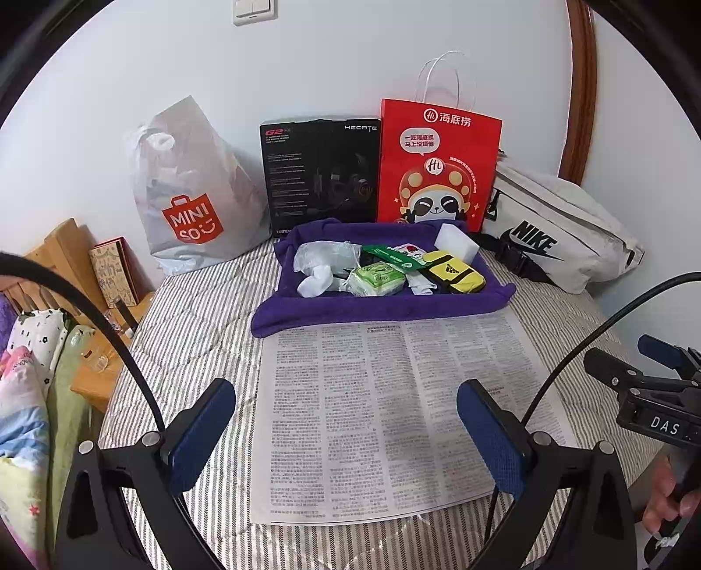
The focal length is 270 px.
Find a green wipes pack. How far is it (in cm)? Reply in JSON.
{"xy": [379, 279], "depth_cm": 38.3}
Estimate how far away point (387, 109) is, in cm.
36.3
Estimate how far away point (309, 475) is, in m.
0.223
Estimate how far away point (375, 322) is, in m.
0.369
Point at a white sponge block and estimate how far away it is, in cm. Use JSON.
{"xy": [456, 239], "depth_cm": 44.1}
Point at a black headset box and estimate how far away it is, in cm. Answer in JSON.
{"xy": [320, 171], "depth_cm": 44.2}
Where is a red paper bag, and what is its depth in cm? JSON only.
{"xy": [438, 167], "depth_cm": 43.5}
